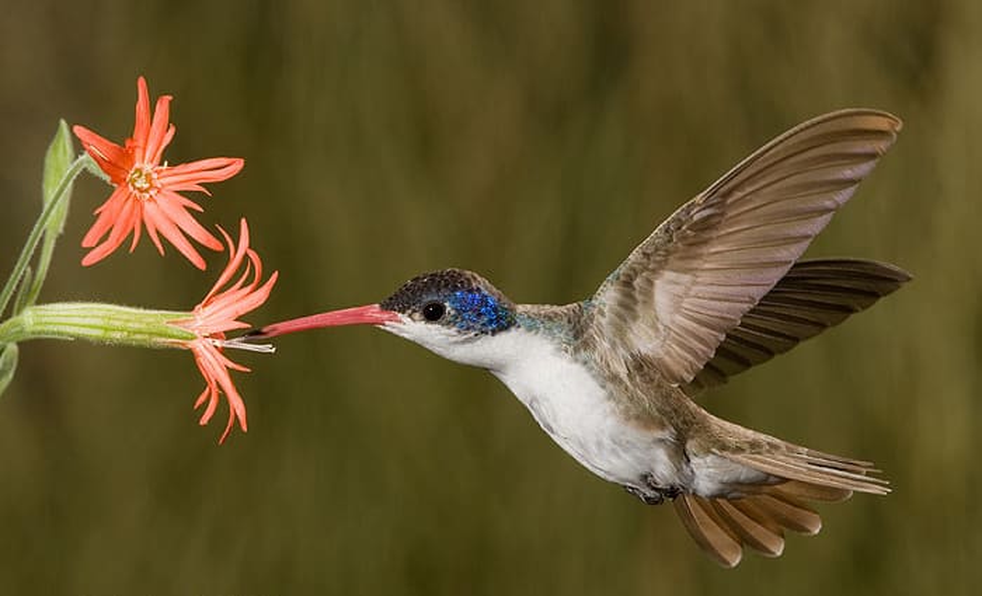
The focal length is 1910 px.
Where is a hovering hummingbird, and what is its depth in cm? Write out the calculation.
Pixel: (682, 340)
Opposite edges: (250, 334), (895, 267)
Size in pixels = sqrt((895 - 250)^2 + (334 - 267)^2) = 648 px
True size ≈ 9.8 cm
Distance from the camera = focal length * true size / size in pixels = 1910 * 9.8 / 648 = 28.9 cm
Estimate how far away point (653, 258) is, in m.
0.29
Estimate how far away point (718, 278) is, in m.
0.29
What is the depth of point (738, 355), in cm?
32.2
